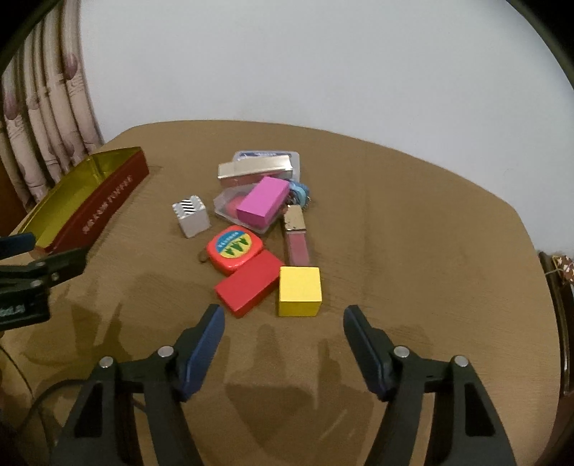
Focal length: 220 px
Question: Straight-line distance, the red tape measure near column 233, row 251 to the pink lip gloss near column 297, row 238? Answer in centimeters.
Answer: 6.4 cm

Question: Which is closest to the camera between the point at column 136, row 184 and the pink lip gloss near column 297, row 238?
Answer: That would be the pink lip gloss near column 297, row 238.

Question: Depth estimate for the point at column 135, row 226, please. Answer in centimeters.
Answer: 25.8 cm from the camera.

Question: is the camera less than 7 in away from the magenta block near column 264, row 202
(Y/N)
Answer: N

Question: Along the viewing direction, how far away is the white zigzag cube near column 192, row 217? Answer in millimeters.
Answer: Maybe 233 mm.

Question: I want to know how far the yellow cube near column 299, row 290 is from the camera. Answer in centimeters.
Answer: The yellow cube near column 299, row 290 sits about 17.6 cm away.

